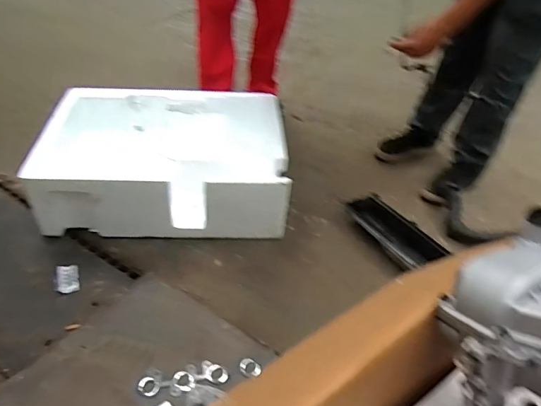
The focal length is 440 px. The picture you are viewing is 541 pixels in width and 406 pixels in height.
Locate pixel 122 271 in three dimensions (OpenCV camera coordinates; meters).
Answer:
(-0.409, 0.191, 1.170)

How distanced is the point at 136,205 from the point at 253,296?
441mm

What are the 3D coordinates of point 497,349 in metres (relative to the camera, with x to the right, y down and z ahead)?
(0.257, 0.167, 0.496)

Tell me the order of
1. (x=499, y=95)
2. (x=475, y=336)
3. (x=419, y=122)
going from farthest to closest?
(x=419, y=122) → (x=499, y=95) → (x=475, y=336)

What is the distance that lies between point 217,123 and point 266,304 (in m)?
0.65

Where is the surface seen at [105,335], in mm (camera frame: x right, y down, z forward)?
(-392, 315, 995)

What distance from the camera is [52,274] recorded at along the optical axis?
1133mm

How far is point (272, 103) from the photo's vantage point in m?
1.49

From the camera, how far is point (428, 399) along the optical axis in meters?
0.70

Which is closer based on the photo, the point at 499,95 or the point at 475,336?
the point at 475,336

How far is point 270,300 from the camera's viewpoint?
3.812 ft

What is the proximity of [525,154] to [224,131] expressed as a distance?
104.1 centimetres

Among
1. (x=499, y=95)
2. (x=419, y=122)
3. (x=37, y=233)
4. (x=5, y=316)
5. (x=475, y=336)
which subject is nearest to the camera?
(x=475, y=336)

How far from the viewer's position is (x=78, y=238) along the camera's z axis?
1.26m

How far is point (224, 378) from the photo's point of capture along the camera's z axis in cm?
96.0

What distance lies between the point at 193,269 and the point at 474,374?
0.83 meters

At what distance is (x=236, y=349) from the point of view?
39.49 inches

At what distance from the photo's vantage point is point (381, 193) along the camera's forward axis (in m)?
1.51

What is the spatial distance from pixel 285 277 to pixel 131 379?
0.49 metres

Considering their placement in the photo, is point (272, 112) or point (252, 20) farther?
point (252, 20)

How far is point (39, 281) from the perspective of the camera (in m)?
1.11

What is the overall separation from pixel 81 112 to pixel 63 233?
408 mm

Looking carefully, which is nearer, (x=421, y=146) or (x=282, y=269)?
(x=282, y=269)
